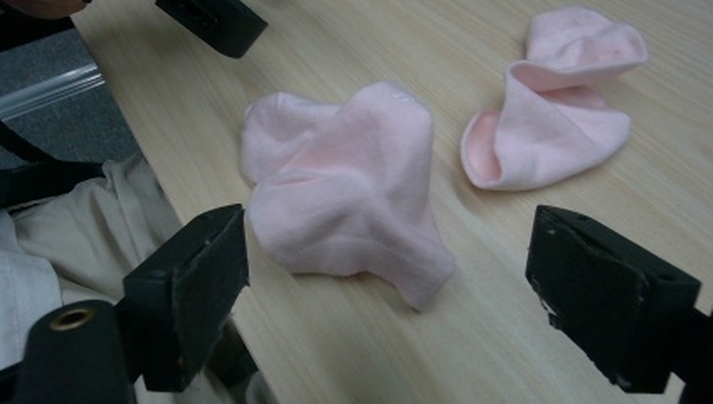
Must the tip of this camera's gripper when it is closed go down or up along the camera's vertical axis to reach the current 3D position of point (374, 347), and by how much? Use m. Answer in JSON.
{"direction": "down", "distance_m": 0.050}

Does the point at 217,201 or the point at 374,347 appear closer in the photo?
the point at 374,347

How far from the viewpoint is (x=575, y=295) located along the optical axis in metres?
0.08

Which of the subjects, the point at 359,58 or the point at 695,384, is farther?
the point at 359,58

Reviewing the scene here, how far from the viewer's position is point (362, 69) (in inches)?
8.58

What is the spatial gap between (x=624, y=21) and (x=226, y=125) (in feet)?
0.88

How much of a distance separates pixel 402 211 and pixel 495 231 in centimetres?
5.4

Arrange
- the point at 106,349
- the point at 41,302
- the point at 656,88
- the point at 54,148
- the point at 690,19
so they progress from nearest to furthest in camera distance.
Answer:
the point at 106,349 → the point at 41,302 → the point at 656,88 → the point at 690,19 → the point at 54,148

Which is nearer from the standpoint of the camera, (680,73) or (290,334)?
(290,334)

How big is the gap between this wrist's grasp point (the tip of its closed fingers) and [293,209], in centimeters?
4.2

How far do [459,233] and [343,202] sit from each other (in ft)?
0.20

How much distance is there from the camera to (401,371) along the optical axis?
0.454ft

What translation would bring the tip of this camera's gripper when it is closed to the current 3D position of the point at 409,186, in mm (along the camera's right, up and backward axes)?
(12, 13, -28)

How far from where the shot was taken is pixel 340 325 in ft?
0.48

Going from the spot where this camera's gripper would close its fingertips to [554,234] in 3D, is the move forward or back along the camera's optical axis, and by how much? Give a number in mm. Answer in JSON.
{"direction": "back", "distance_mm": 28}

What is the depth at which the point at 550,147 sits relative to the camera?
17.4 cm

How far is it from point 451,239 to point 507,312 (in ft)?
0.12

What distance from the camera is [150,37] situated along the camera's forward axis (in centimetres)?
23.1

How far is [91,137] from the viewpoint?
802mm

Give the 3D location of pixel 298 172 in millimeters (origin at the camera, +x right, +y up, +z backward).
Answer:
(-24, 12, -150)

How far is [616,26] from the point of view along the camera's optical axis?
0.19 metres

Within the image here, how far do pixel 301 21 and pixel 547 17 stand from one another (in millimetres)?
153

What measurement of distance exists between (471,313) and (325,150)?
9.0cm

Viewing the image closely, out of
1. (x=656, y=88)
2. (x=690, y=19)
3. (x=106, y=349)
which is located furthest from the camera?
(x=690, y=19)

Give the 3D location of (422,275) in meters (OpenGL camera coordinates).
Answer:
(0.026, -0.029, -0.142)

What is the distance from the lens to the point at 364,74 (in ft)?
0.71

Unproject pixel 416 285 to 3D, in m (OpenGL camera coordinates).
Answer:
(0.024, -0.033, -0.145)
